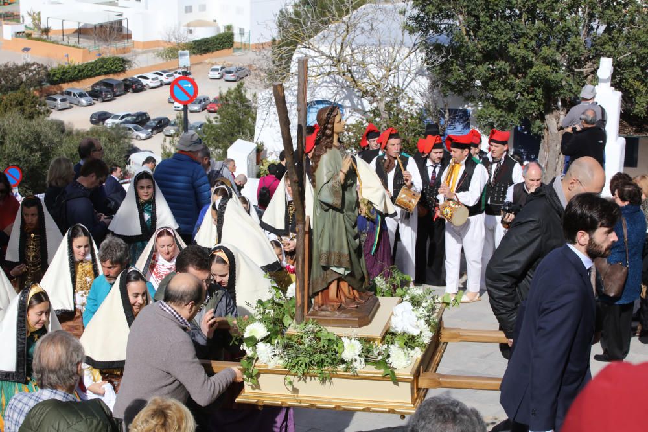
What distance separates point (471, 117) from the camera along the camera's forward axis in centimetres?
1836

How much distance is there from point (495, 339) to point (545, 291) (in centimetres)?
101

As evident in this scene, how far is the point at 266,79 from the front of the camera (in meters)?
20.3

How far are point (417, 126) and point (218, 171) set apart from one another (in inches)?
305

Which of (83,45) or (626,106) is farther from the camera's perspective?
(83,45)

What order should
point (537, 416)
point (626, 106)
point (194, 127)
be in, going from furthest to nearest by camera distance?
1. point (194, 127)
2. point (626, 106)
3. point (537, 416)

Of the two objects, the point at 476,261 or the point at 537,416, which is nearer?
the point at 537,416

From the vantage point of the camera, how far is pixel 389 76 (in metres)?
18.3

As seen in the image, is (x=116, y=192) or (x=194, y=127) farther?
(x=194, y=127)

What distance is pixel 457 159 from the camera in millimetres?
8797

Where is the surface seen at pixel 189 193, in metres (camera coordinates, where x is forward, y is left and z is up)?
(8.09, 1.49, 0.24)

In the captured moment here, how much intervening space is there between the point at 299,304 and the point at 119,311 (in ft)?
4.99

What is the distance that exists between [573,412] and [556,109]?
16722 millimetres

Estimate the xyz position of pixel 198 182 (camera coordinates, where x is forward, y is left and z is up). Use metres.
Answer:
(8.13, 1.40, 0.37)

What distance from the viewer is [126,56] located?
66.1m

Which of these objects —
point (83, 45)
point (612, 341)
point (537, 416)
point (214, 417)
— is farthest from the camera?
point (83, 45)

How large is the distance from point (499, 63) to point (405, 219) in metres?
8.66

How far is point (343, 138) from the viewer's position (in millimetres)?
15906

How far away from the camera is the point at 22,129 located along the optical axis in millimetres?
26172

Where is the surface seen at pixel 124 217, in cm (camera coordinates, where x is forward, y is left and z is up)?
(752, 206, -2)

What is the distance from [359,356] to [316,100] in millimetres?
15728

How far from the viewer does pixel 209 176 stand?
960cm

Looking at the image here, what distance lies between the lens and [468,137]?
887cm
